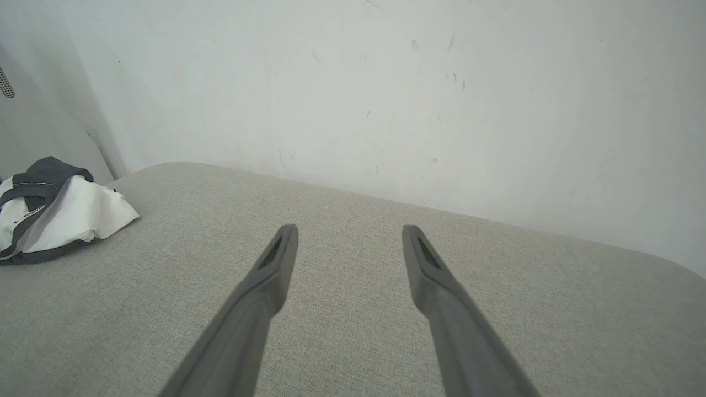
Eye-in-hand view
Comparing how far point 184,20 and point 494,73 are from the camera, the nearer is point 494,73.
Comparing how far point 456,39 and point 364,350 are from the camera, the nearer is point 364,350.
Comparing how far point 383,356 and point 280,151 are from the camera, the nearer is point 383,356.
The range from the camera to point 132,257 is 34.5 centimetres.
